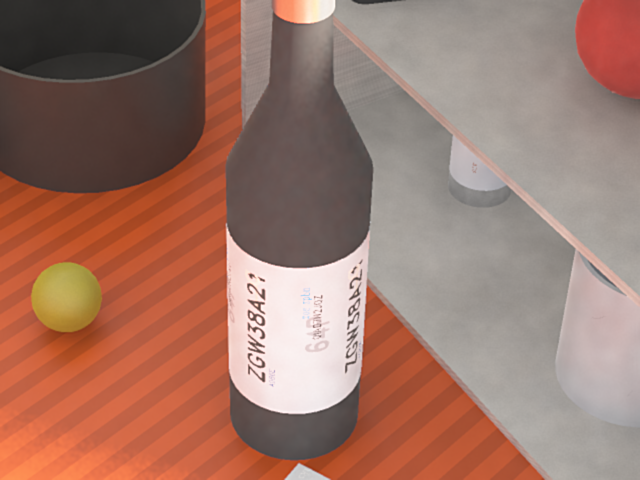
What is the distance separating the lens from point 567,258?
3.367 ft

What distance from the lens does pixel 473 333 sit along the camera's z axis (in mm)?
972

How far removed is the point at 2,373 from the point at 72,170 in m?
0.17

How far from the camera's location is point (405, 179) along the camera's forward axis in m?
1.08

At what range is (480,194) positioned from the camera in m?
1.05

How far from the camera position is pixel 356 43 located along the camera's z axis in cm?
91.4

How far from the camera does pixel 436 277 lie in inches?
39.74

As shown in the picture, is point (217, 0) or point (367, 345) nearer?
point (367, 345)

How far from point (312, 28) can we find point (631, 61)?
0.20 m

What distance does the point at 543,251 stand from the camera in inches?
40.59

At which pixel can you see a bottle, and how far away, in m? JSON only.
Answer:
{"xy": [297, 249], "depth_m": 0.792}

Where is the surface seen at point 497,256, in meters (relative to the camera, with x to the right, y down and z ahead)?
(0.116, 0.011, 1.026)

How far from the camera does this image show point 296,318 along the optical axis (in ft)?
2.70

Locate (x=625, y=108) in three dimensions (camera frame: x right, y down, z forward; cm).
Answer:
(16.9, -7.3, 86.5)

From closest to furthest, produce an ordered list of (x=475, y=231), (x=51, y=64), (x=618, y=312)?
1. (x=618, y=312)
2. (x=475, y=231)
3. (x=51, y=64)

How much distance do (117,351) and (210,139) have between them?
0.712 ft

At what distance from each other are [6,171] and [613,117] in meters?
0.44

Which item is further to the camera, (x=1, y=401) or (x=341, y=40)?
(x=341, y=40)
